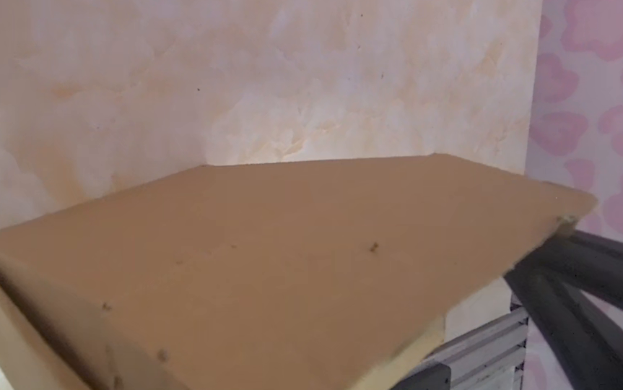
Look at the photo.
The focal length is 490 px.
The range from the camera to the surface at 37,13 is 21.0 cm.
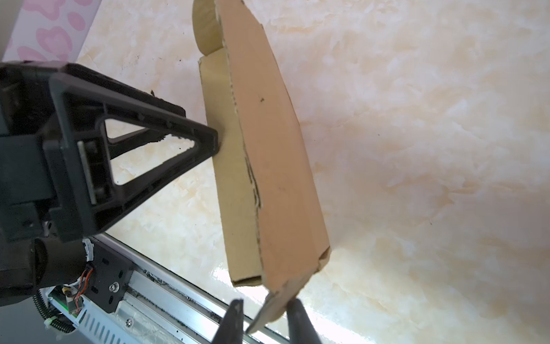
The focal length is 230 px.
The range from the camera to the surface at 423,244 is 23.9 cm.
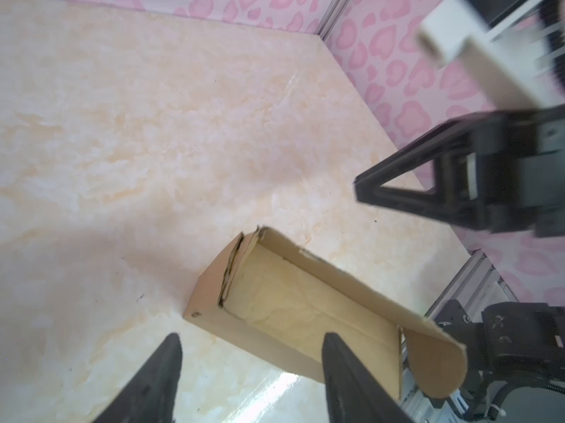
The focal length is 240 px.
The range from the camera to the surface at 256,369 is 27.9 cm.
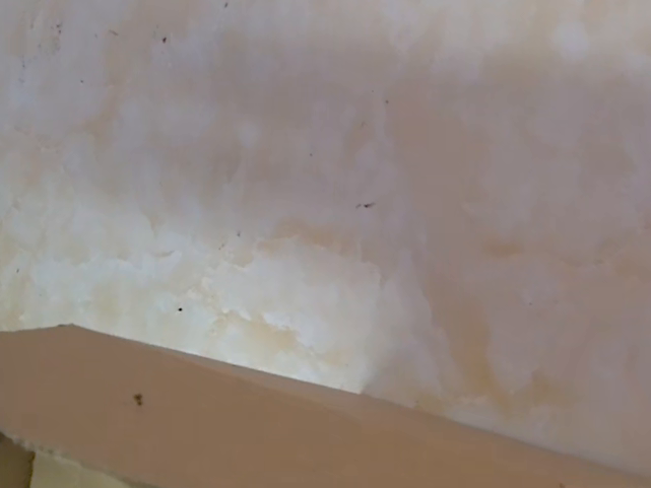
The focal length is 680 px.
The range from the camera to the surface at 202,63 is 40.6 cm.
